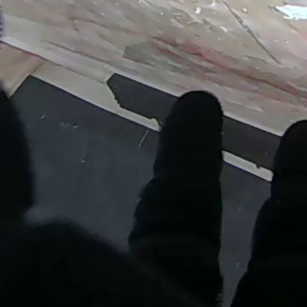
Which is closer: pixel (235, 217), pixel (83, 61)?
pixel (235, 217)

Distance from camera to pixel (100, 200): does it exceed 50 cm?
yes

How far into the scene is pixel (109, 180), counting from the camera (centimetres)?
74.4 cm

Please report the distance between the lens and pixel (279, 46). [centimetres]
37.7 cm

